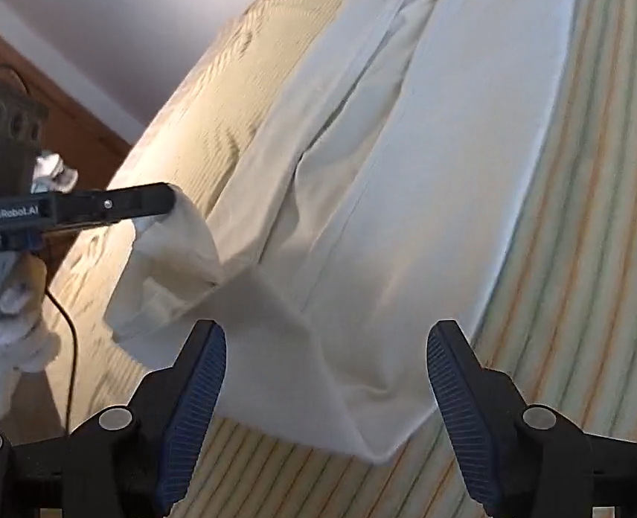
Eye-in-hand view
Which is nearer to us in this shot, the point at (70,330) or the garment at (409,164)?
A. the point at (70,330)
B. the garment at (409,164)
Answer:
B
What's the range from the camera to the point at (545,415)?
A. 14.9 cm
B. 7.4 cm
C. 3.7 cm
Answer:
B
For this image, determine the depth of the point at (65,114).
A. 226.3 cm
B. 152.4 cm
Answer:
B
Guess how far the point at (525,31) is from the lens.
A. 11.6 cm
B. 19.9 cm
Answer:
B
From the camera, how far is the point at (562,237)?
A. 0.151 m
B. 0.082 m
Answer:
A
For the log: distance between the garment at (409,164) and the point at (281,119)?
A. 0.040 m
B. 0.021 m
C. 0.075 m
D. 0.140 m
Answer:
D
